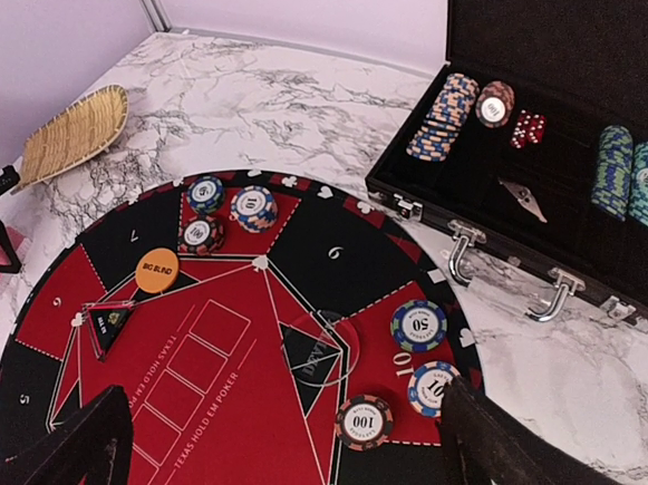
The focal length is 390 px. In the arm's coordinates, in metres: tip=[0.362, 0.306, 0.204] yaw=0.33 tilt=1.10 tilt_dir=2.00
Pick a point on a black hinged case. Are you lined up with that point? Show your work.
Black hinged case: at (551, 22)
Going straight down, the gripper lands at: (339, 439)
Error right in the image ≈ 0.257 m
Error up in the image ≈ 0.299 m
Image right, in the arm's axes = (cos(yaw), sin(yaw)) = (cos(0.33), sin(0.33)) = (0.946, 0.324)
Image up, in the arm's axes = (-sin(yaw), cos(yaw)) = (-0.324, 0.946)
Move = error right × image right + error up × image up = 0.257 × (0.946, 0.324) + 0.299 × (-0.324, 0.946) = (0.146, 0.366) m
New position = tip + move = (0.362, 0.306) + (0.146, 0.366) = (0.508, 0.672) m
Length of the move = √(0.146² + 0.366²) = 0.394 m
Lined up (within 0.02 m)? 0.394 ≥ 0.02, so no
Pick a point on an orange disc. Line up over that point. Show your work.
Orange disc: at (156, 270)
Going straight down, the gripper lands at: (339, 439)
Error right in the image ≈ -0.166 m
Error up in the image ≈ 0.159 m
Image right, in the arm's axes = (cos(yaw), sin(yaw)) = (cos(0.33), sin(0.33)) = (0.946, 0.324)
Image up, in the arm's axes = (-sin(yaw), cos(yaw)) = (-0.324, 0.946)
Move = error right × image right + error up × image up = -0.166 × (0.946, 0.324) + 0.159 × (-0.324, 0.946) = (-0.209, 0.097) m
New position = tip + move = (0.362, 0.306) + (-0.209, 0.097) = (0.153, 0.403) m
Length of the move = √((-0.209)² + 0.097²) = 0.230 m
Lined up already (within 0.02 m)? 0.230 ≥ 0.02, so no
